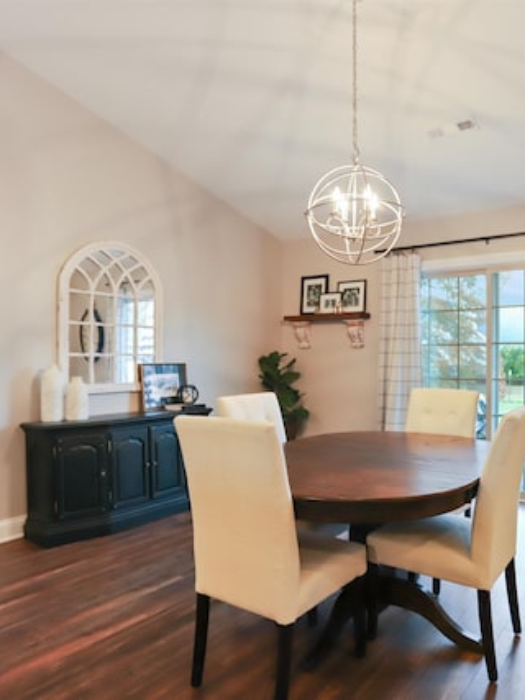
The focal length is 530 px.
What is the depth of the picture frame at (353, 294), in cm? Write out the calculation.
Opposite edges: (351, 279), (351, 313)
True size ~ 32.7 cm
Size in the image = 313 - 279 = 34 px
Depth = focal length * true size / size in the image = 530 * 32.7 / 34 = 509.7 cm
